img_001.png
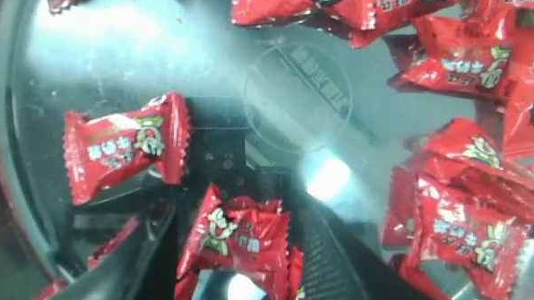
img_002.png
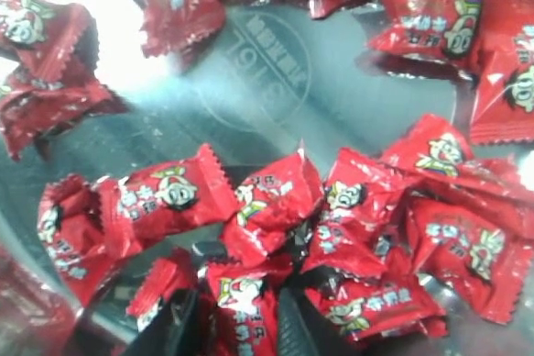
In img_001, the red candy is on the left.
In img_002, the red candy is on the right.
